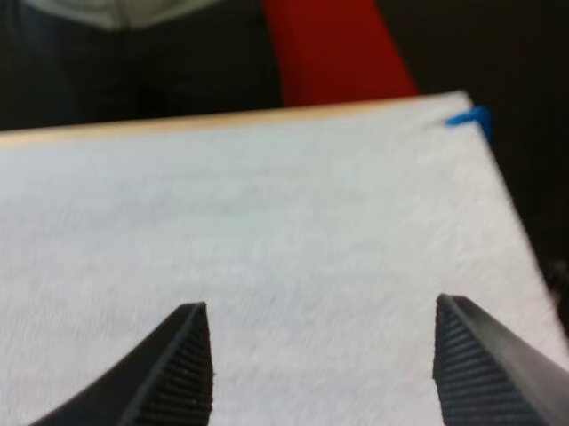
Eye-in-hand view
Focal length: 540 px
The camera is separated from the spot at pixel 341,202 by 564 millimetres.
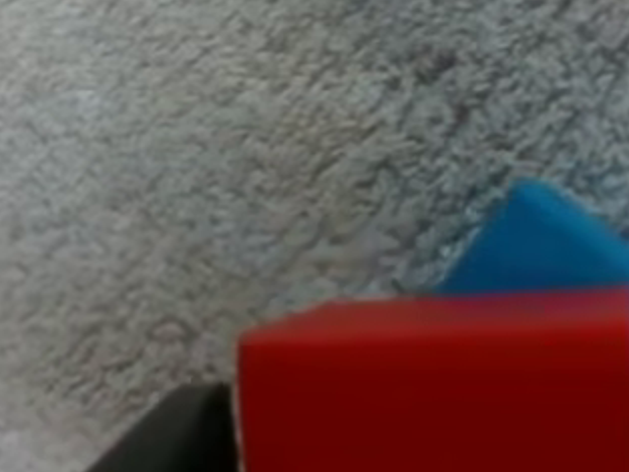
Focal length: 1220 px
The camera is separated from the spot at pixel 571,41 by 180 millimetres.
